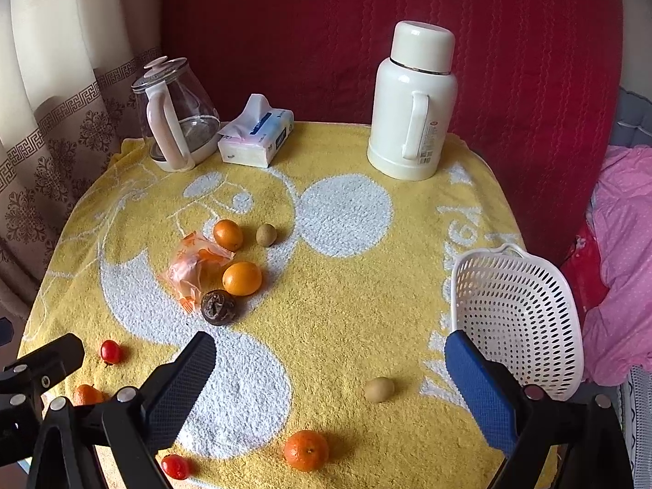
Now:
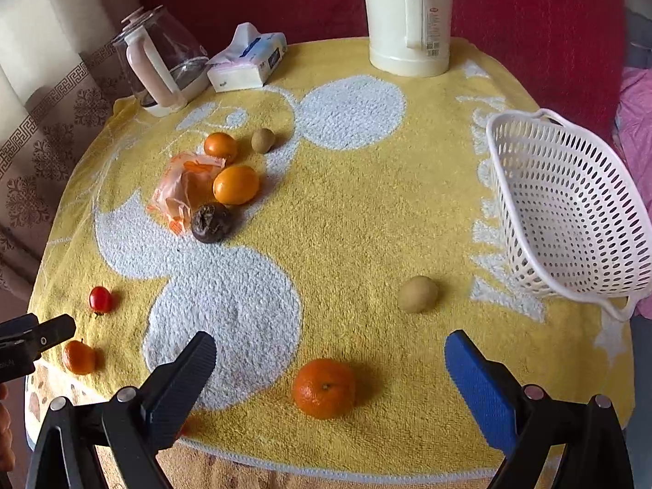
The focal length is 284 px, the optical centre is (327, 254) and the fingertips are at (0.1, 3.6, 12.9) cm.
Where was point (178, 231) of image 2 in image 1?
[189, 309]
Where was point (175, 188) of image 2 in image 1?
[189, 273]
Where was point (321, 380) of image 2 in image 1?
[305, 445]
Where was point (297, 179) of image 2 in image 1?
[293, 279]
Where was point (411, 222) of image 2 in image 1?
[381, 330]
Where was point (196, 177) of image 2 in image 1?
[207, 265]
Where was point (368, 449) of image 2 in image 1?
out of view
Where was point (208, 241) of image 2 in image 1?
[216, 324]
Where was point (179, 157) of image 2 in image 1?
[192, 240]
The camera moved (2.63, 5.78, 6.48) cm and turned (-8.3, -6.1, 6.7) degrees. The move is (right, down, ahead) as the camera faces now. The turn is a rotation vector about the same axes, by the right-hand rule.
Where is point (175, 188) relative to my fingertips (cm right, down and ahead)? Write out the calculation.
Match in image 1: (189, 273)
Lens distortion: too large to triangulate
Depth by eye ~ 24.4 cm
Right of the camera ~ -14.9 cm
Down from the camera ~ -6.5 cm
From the fingertips = (right, down, depth) - fingertips = (-14.9, -6.5, 24.4) - (0.1, 3.6, 12.9) = (-15.0, -10.1, 11.5) cm
Would the fingertips close on that exact spot? no
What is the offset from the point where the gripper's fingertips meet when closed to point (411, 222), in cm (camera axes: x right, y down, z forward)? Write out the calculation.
Match in image 1: (381, 330)
Lens distortion: too large to triangulate
Depth by eye ~ 23.2 cm
Right of the camera ~ 7.1 cm
Down from the camera ~ -2.7 cm
From the fingertips = (right, down, depth) - fingertips = (7.1, -2.7, 23.2) - (0.1, 3.6, 12.9) = (7.0, -6.3, 10.3) cm
Would the fingertips close on that exact spot? no
